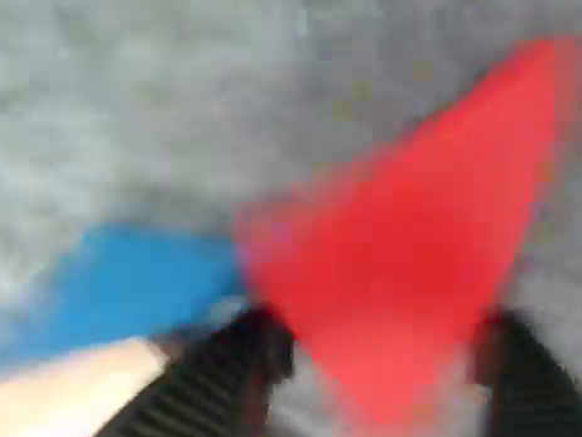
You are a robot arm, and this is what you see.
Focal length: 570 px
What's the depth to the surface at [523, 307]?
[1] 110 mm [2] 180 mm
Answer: 1
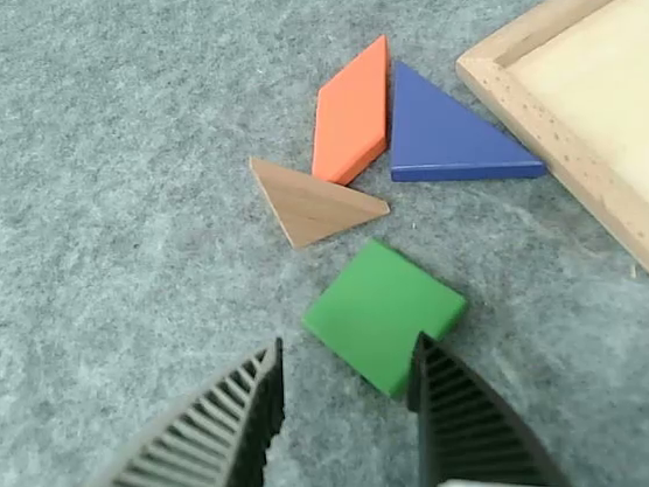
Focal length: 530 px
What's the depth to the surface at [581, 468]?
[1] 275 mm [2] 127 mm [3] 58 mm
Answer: 2
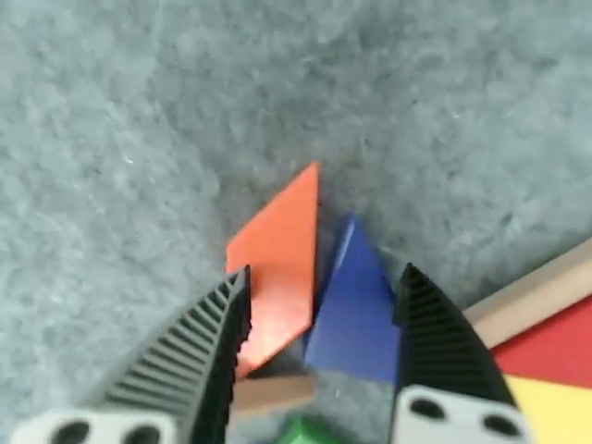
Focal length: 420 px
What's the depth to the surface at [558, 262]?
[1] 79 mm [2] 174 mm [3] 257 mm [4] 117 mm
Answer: 4
